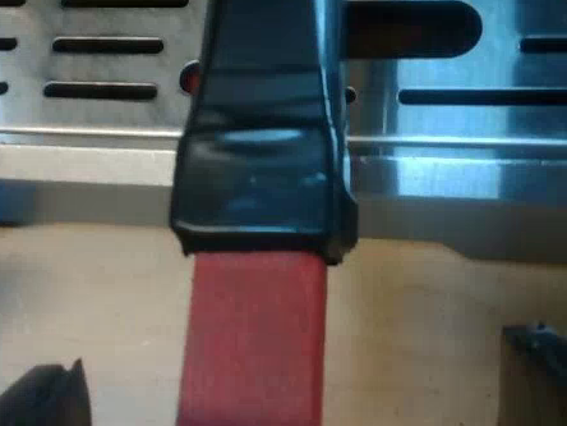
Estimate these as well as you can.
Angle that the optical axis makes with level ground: 71 deg
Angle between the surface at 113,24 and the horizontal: 1 deg
